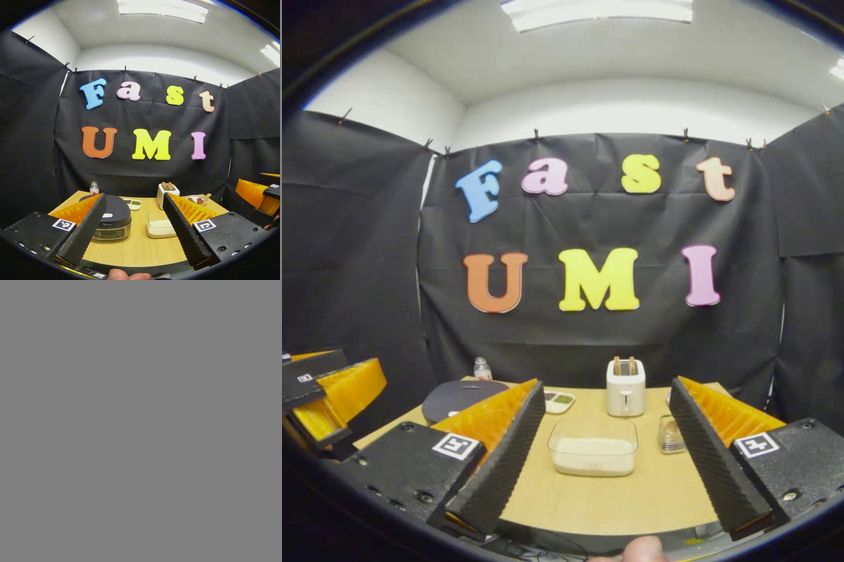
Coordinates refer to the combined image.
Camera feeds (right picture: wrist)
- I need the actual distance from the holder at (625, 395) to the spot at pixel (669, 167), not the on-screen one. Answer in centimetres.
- That's roughly 122.7 centimetres.
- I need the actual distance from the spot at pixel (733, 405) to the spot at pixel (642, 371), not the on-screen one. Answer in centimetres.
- That's roughly 75.1 centimetres.
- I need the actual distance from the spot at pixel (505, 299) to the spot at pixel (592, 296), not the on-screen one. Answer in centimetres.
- That's roughly 40.1 centimetres.
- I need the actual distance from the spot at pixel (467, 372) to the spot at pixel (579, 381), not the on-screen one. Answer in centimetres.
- That's roughly 58.0 centimetres.
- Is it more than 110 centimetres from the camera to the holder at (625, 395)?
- No
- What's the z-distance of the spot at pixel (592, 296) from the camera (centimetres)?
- Estimated at 111.0 centimetres.
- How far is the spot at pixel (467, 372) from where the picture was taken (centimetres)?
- Estimated at 114.1 centimetres.
